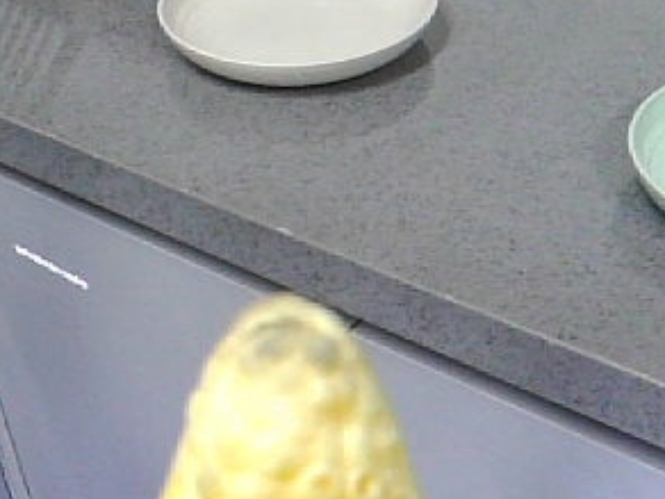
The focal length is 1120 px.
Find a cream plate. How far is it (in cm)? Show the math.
Location: (290, 14)
Edges: (158, 13), (433, 13)
Span in the image = 433 − 158 = 275 px
Actual span ≈ 19.5 cm
Distance = focal length × actual span ÷ span in the image = 1120 × 19.5 ÷ 275 = 79.4 cm
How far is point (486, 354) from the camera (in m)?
0.61
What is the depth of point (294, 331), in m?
0.09
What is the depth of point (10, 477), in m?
1.13
